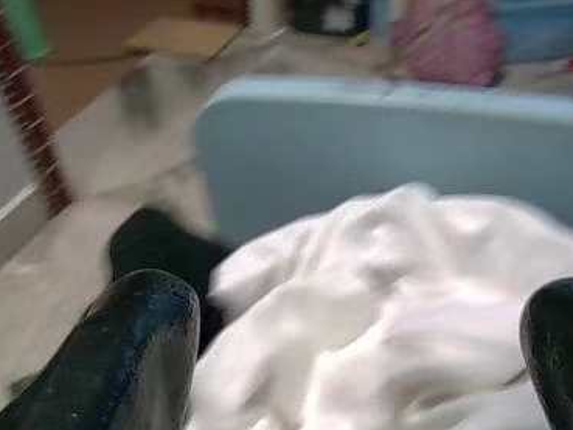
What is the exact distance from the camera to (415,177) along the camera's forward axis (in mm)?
393

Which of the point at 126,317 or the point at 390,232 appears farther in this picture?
the point at 390,232

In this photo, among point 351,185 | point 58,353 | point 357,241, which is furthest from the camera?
point 351,185

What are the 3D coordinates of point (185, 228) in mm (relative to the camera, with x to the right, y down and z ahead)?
(-54, 8, 346)

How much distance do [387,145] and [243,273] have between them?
13.0 cm

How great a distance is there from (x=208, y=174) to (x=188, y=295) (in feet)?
1.131

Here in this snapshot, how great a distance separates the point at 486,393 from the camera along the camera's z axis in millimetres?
208

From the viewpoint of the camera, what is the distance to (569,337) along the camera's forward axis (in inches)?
3.34

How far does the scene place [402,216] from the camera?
332 millimetres

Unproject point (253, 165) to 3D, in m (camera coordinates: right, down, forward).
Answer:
(-0.021, -0.032, 0.424)

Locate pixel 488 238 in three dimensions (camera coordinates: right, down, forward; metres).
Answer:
(0.099, 0.011, 0.304)

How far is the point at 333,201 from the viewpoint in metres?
0.418

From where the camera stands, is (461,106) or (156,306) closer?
(156,306)

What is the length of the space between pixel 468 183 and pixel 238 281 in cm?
16.3

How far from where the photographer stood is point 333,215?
0.351 meters

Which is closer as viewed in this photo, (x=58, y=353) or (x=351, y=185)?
(x=58, y=353)

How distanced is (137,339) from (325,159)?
33.5cm

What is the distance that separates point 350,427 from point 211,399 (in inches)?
2.58

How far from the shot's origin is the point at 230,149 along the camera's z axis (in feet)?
1.391

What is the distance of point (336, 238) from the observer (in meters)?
0.326

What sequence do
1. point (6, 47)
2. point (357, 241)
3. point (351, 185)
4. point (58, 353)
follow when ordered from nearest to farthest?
1. point (58, 353)
2. point (357, 241)
3. point (351, 185)
4. point (6, 47)

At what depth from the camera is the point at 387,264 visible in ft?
0.958
